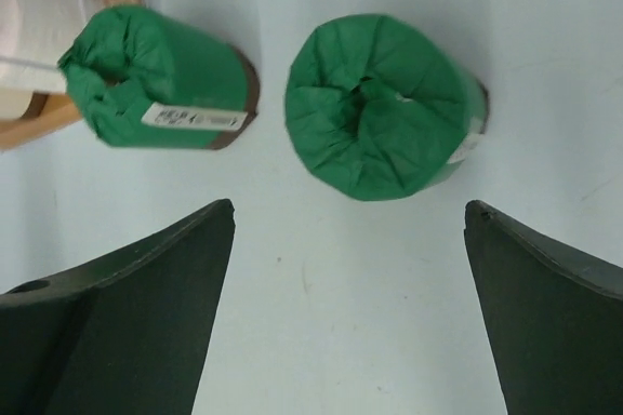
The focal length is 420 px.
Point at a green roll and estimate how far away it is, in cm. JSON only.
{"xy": [385, 117], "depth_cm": 23.7}
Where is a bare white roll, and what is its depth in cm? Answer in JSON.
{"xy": [41, 23], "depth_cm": 38.8}
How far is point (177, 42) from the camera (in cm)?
32.3
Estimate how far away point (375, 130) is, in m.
0.24
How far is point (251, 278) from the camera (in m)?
0.42
